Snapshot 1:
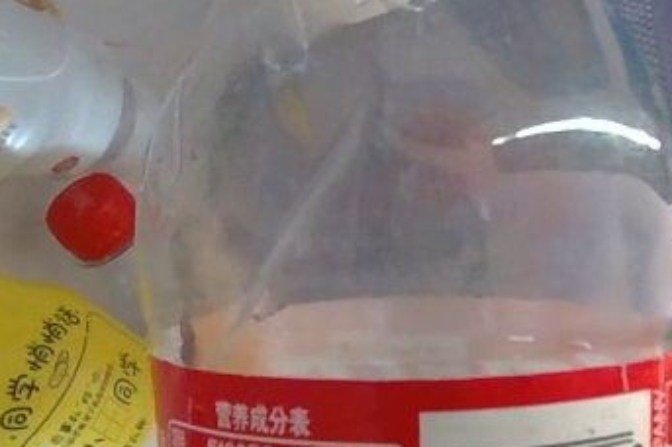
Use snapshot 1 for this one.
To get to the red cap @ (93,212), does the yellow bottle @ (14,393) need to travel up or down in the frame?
Up.

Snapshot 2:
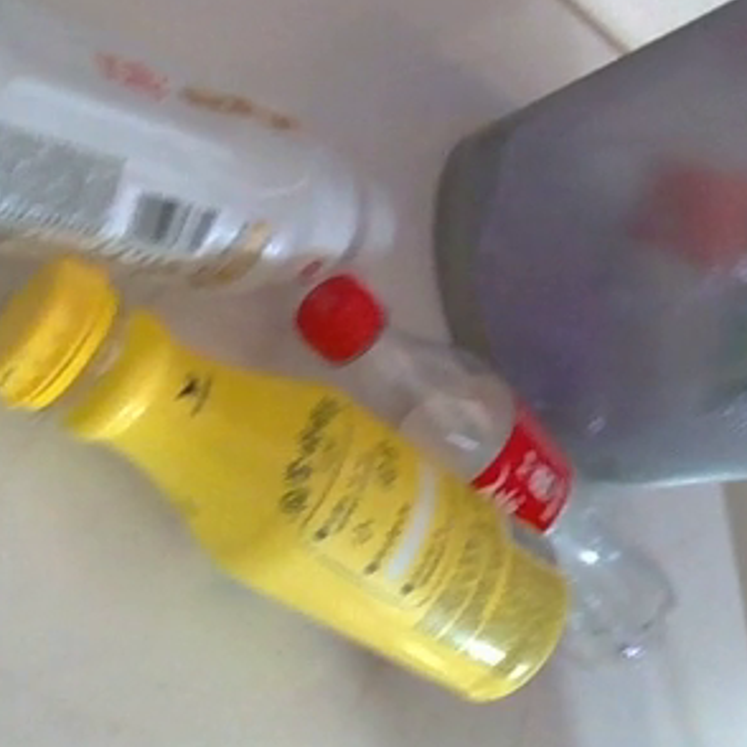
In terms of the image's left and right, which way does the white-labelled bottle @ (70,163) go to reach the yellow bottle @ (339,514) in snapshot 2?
Right.

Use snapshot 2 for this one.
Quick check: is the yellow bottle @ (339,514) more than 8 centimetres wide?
No.

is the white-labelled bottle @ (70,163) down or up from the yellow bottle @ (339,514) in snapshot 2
Up.

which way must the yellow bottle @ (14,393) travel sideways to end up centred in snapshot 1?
Right.

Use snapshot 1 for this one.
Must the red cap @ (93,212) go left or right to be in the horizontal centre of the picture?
Right.

